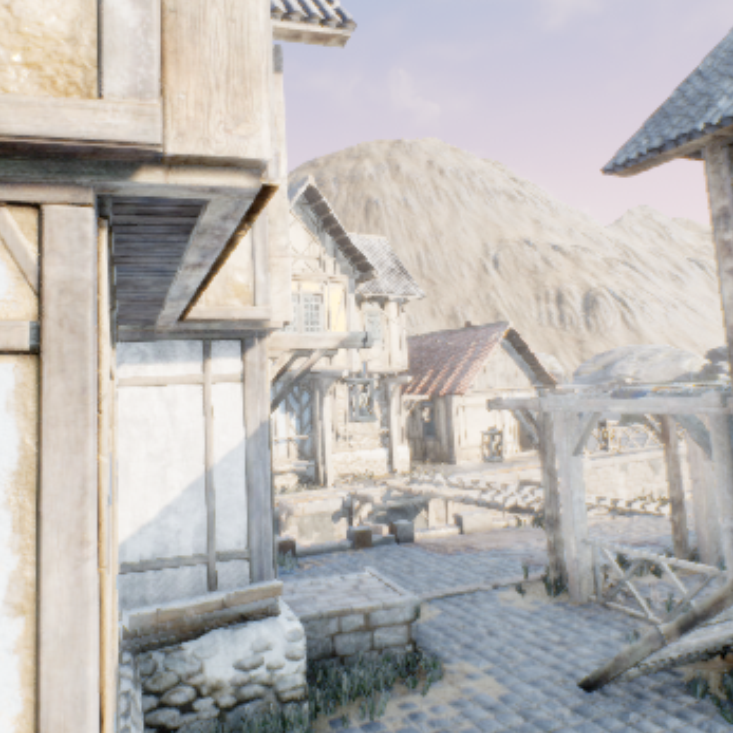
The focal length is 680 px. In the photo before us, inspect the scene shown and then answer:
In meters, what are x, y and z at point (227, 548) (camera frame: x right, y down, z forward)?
(-1.45, 1.82, 7.07)

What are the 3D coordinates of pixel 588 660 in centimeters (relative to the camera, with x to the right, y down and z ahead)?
(257, 338, 841)

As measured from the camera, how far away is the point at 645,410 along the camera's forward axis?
9.17m

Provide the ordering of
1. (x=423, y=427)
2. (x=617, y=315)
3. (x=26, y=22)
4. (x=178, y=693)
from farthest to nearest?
(x=617, y=315)
(x=423, y=427)
(x=178, y=693)
(x=26, y=22)

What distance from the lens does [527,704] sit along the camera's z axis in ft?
24.1

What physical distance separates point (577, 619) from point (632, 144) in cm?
641

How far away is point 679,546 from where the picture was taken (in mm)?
12307

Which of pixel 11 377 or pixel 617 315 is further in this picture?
pixel 617 315

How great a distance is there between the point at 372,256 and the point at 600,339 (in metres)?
52.1

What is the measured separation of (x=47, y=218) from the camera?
2025mm

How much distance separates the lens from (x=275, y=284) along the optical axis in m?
6.85

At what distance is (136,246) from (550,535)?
9.57 meters

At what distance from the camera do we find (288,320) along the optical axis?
6.88 metres

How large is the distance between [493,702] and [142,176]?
6.99 m

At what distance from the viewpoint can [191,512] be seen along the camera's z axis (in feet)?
22.8

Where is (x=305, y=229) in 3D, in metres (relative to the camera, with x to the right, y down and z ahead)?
(-2.04, -4.54, 21.51)

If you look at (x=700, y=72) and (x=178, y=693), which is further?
(x=700, y=72)

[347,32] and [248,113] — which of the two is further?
[347,32]

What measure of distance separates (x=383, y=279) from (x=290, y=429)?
7.70m

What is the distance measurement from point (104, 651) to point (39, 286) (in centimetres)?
116

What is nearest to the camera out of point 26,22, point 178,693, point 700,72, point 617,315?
point 26,22

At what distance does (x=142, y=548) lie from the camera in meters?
6.78

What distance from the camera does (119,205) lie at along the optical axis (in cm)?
244
